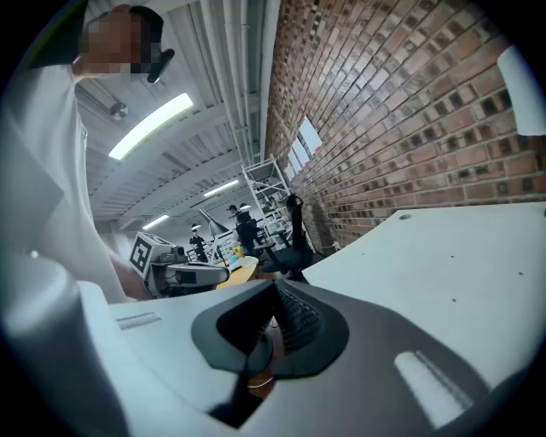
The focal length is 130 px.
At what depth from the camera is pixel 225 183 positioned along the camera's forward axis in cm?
425.1

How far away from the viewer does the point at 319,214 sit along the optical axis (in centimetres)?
155.6

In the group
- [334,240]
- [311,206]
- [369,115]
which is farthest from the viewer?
[311,206]

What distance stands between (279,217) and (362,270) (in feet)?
7.212

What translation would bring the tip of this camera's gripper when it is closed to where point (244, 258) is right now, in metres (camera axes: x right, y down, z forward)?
(-0.213, 0.255, 0.813)

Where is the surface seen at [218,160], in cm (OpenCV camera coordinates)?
(-157.8, -160.8, 334.8)

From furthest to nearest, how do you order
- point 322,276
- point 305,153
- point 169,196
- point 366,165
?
point 169,196, point 305,153, point 366,165, point 322,276

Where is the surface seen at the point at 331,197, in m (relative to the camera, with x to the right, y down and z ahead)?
(0.542, -0.182, 1.143)

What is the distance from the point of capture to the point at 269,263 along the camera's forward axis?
147.8 centimetres

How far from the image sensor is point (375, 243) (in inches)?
15.21

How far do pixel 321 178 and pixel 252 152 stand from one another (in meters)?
2.673

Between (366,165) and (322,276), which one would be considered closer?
(322,276)

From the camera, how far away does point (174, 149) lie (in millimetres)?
2193

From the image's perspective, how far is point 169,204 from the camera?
3.785 m

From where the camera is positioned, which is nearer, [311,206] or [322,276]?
[322,276]

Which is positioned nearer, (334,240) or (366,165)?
(366,165)

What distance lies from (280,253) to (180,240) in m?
4.318

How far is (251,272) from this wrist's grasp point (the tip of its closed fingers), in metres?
0.665

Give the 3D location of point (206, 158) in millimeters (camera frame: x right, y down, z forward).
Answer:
(-1854, -1604, 3097)

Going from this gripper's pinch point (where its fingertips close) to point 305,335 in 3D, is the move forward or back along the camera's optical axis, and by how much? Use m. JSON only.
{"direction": "back", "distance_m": 0.045}

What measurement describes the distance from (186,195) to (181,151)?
1993mm

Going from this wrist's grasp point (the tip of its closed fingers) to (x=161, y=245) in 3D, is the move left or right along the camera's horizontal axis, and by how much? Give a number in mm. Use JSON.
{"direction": "left", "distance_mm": 206}

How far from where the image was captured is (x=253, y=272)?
0.718 m

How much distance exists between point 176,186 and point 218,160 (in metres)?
1.499

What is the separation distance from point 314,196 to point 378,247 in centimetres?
119.3

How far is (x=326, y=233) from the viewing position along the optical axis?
157.5 cm

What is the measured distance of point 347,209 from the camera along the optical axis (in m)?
0.977
